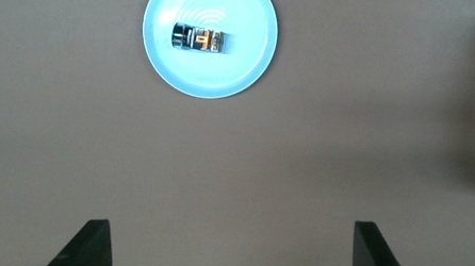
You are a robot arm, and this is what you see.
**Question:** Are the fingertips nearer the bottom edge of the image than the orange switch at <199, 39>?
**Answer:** Yes.

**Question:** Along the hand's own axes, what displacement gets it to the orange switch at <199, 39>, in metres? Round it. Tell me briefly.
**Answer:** Move 0.07 m left, 0.09 m up and 0.39 m forward.

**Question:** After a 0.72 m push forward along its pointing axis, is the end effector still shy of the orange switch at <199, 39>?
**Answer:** no

